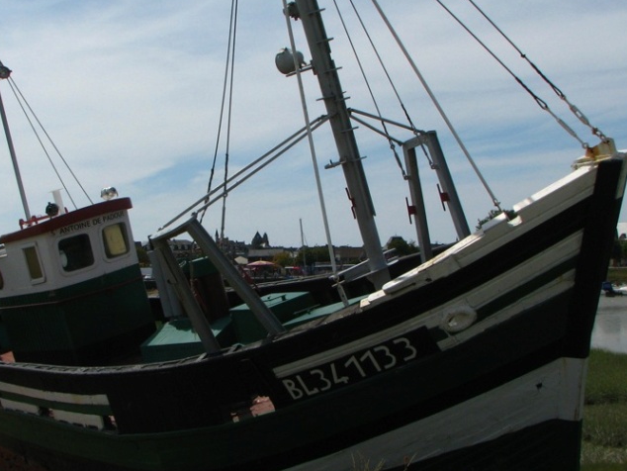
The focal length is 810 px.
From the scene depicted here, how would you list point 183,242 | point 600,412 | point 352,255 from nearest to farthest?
point 183,242 → point 600,412 → point 352,255

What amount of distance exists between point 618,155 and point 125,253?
6.98 metres

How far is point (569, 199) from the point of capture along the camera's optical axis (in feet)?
21.8

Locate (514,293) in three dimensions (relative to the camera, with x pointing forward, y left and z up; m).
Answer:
(6.81, -1.63, -0.47)

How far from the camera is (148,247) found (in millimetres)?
8357

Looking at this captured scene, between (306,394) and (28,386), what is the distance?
13.6ft

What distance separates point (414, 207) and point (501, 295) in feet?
7.80

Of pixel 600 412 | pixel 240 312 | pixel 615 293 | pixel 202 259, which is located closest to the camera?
pixel 240 312

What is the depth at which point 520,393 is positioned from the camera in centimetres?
699

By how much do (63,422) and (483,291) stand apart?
5.04 m

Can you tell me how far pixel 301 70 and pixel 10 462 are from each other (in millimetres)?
6763

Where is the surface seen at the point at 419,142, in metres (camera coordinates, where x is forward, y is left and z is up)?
(8.76, -1.12, 0.98)

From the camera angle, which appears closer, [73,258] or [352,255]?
[73,258]

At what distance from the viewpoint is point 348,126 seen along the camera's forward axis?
27.6 feet

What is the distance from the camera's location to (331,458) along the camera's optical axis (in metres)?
7.14

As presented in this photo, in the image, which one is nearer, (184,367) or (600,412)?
(184,367)

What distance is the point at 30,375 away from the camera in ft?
30.4

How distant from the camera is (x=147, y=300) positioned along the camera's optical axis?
1188 cm

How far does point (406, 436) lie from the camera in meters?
6.99

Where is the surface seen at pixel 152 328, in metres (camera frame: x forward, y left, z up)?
(11.73, 2.34, -1.35)

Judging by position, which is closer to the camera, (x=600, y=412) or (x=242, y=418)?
(x=242, y=418)

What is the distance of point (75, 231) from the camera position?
10.8m

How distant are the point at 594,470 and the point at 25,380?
799cm
